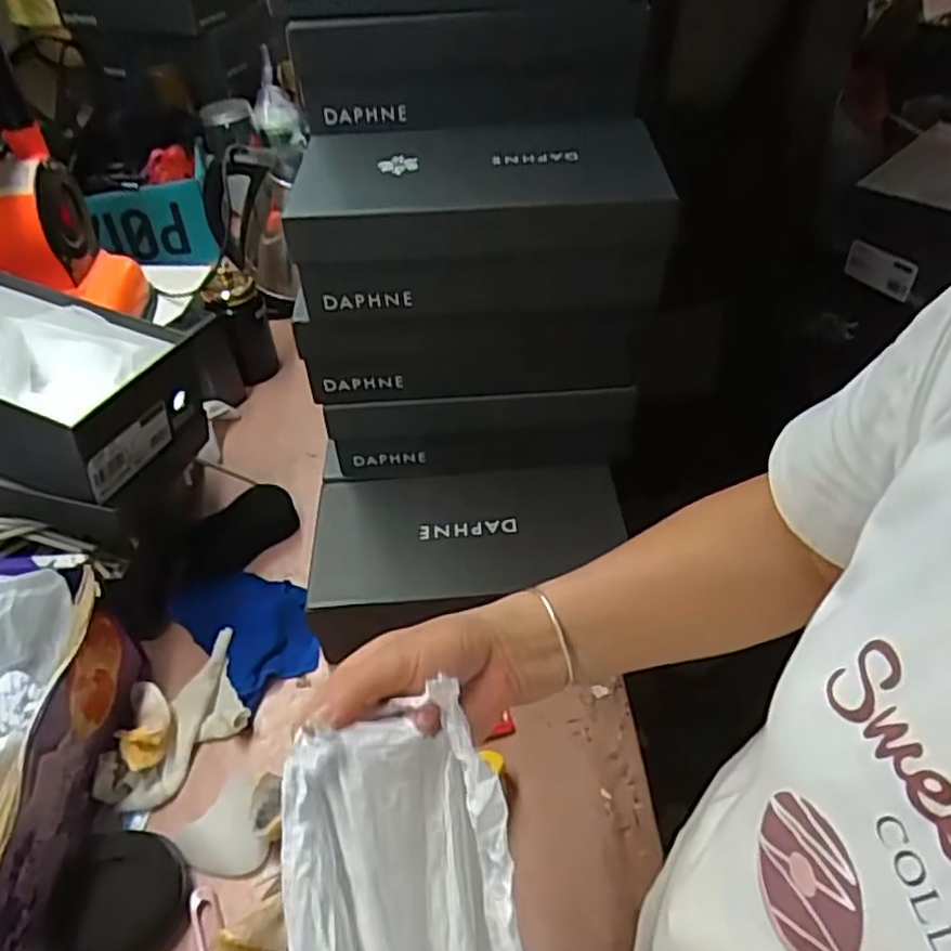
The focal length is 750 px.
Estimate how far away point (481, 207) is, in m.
0.61
